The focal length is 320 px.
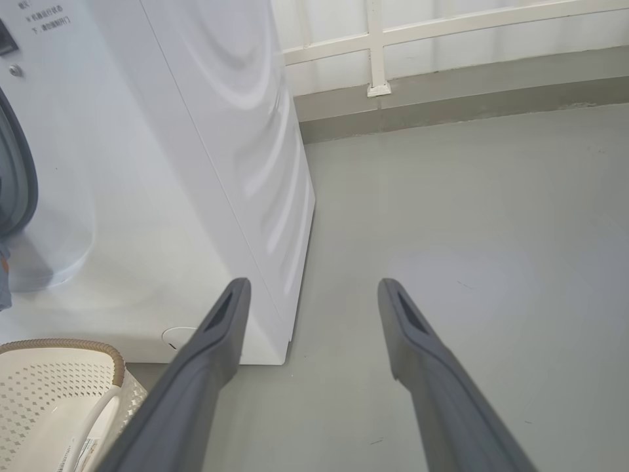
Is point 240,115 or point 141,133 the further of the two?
point 240,115

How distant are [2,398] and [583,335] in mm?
822

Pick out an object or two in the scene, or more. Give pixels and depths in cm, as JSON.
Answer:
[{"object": "white railing", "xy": [369, 46], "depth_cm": 82.0}, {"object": "washing machine", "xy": [179, 164], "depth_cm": 24.2}]

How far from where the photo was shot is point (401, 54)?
3.031ft

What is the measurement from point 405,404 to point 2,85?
50.2 centimetres

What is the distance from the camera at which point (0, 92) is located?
23.2cm

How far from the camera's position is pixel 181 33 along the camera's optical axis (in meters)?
0.25

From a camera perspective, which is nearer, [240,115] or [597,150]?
[240,115]

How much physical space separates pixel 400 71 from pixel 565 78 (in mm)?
420

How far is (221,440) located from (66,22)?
454 millimetres

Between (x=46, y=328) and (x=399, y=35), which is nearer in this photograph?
(x=46, y=328)

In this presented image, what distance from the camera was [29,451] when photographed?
44.8 cm

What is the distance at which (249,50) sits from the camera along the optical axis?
379 mm

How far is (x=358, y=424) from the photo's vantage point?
0.38 m

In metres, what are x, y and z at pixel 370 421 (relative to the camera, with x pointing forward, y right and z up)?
(0.382, 0.068, -0.224)

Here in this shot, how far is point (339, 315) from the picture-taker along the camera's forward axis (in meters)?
0.51

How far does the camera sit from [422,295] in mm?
500

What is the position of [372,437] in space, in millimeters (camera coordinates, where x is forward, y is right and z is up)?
(369, 68, -235)
